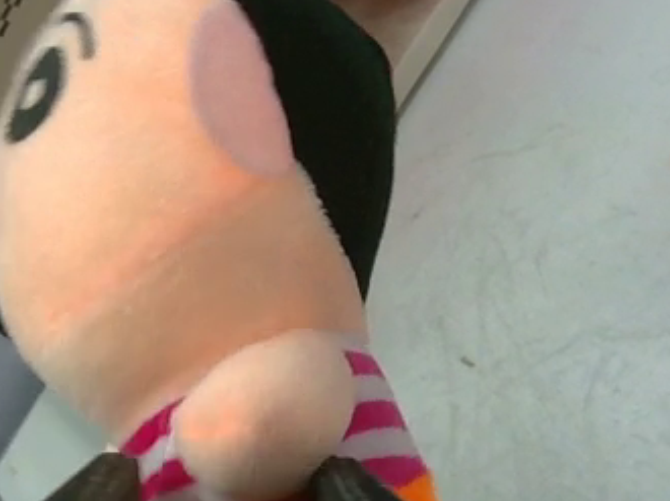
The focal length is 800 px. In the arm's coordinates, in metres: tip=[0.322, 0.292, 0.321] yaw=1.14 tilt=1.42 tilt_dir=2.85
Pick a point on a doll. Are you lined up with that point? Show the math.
Doll: pixel (187, 169)
Where the gripper would land if lowered straight down: (211, 458)
Error right in the picture ≈ 0.018 m (measured parallel to the ground, though from here the point appears left of the landing spot)
Error up in the picture ≈ 0.043 m
Picture right, in the arm's axes = (cos(yaw), sin(yaw)) = (cos(1.14), sin(1.14)) = (0.418, 0.909)
Picture up, in the arm's axes = (-sin(yaw), cos(yaw)) = (-0.909, 0.418)
Move = error right * picture right + error up * picture up = 0.018 * (0.418, 0.909) + 0.043 * (-0.909, 0.418) = (-0.032, 0.034) m
New position = tip + move = (0.322, 0.292) + (-0.032, 0.034) = (0.290, 0.326) m
Distance to move = sqrt((-0.032)^2 + 0.034^2) = 0.047 m
Lined up (within 0.02 m)? 0.047 >= 0.02, so no
